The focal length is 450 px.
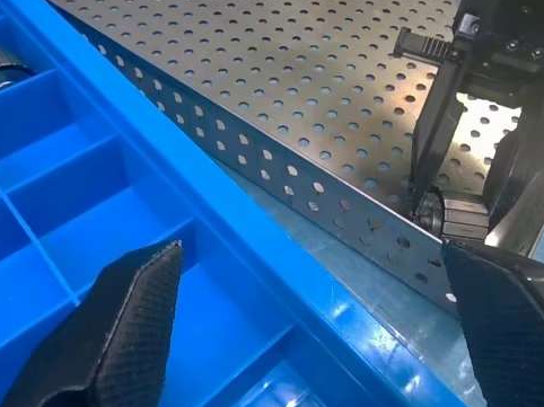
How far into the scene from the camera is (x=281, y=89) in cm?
28.6

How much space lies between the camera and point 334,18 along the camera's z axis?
13.15 inches

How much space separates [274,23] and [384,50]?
0.082 metres

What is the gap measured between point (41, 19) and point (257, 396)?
0.198 meters

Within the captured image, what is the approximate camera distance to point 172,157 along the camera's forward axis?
166mm

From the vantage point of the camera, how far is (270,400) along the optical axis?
0.540 ft

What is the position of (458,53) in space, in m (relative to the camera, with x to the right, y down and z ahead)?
(0.076, -0.061, 0.182)

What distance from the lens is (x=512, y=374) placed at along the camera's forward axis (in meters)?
0.073

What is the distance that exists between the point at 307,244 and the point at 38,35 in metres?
0.164

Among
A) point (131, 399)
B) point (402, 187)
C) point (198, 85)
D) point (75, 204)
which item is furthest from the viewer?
point (198, 85)

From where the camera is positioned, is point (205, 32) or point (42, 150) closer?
point (42, 150)

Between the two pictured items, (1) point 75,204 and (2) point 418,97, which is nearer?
(1) point 75,204

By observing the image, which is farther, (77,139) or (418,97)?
(418,97)

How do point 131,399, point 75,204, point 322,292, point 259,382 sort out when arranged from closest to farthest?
1. point 131,399
2. point 322,292
3. point 259,382
4. point 75,204

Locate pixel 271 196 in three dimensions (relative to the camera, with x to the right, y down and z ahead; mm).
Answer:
(0, -3, 237)

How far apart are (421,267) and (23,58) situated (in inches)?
9.06

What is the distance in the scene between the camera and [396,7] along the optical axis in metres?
0.347

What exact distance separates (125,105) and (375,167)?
0.447ft

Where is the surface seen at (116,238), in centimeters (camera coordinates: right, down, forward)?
(-7.0, 1.6, 19.7)

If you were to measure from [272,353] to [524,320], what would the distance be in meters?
0.095

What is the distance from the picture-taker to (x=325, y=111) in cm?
27.5

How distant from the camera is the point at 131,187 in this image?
21.6 centimetres

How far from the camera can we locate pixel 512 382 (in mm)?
73
